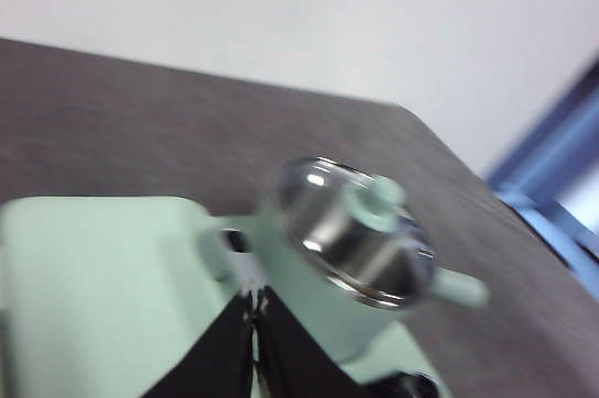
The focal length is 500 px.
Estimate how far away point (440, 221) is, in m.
0.808
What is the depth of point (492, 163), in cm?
153.1
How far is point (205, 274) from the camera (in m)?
0.381
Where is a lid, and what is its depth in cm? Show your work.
Pixel: (342, 217)
Endpoints: (292, 162), (423, 293)
Span in pixels = √((423 - 292)² + (293 - 162)²) = 185 px
True span ≈ 15.0 cm
Depth = focal length × true span / span in pixels = 500 × 15.0 / 185 = 40.5 cm
